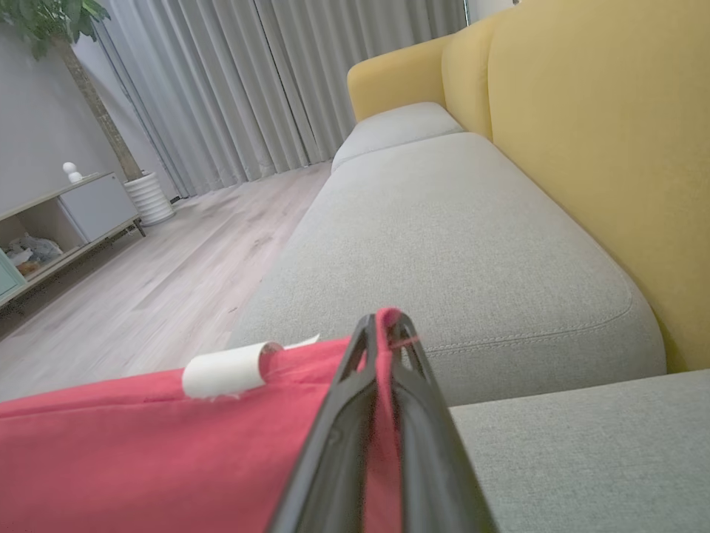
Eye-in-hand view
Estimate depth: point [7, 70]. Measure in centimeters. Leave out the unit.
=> 244.4
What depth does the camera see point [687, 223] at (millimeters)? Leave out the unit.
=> 338
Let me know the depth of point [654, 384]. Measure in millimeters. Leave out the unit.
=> 260
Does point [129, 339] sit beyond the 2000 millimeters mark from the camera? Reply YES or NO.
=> NO
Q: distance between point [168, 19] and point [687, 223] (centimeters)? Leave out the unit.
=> 385.9
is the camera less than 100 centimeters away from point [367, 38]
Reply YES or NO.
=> NO
